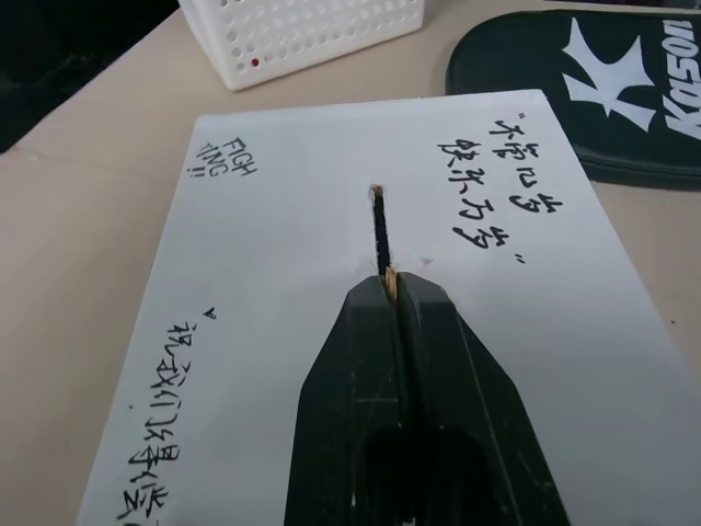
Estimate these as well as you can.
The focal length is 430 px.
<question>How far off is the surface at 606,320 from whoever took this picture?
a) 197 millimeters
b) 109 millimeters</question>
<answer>b</answer>
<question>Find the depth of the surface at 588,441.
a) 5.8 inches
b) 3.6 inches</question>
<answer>b</answer>
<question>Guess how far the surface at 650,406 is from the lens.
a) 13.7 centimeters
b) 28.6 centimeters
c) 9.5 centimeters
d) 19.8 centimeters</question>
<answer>c</answer>
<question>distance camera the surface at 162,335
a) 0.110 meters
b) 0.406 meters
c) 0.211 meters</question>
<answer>a</answer>
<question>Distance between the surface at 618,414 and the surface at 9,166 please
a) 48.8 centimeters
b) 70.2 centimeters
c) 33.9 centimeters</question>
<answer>a</answer>
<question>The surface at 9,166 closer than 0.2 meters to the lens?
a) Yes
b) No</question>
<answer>b</answer>
